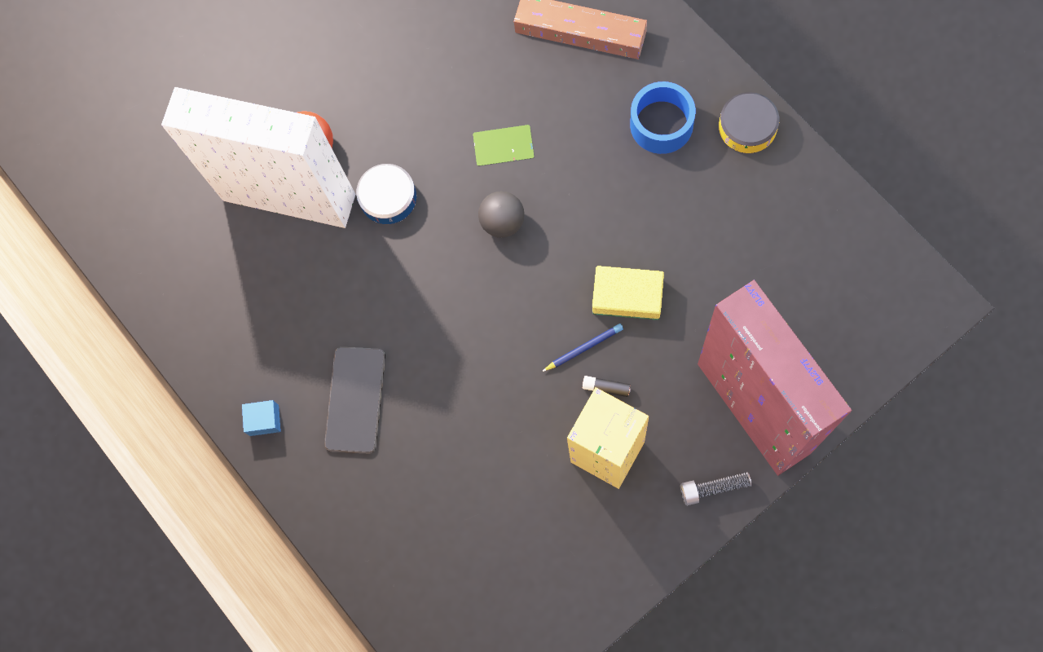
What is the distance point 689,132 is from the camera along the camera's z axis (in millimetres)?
1826

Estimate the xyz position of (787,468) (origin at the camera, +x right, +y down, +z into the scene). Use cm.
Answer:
(35.8, 19.2, 168.7)

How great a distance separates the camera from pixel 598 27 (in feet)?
6.139

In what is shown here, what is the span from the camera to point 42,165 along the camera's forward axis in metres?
1.909

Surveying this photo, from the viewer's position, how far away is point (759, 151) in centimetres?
183.5

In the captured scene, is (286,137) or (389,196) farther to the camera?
(389,196)

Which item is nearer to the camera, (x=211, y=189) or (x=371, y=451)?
(x=371, y=451)

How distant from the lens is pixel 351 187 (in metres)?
1.833

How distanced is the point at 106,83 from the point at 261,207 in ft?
1.107

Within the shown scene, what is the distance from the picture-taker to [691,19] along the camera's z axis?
1.905m

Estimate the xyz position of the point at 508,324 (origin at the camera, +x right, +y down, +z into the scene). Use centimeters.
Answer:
(-1.8, -0.2, 179.5)

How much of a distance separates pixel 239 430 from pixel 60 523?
108.0 centimetres

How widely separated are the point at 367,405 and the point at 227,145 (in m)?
0.409

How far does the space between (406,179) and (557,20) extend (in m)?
0.335

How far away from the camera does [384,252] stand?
1.836m

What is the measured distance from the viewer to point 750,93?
72.02 inches

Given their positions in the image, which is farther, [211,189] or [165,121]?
[211,189]
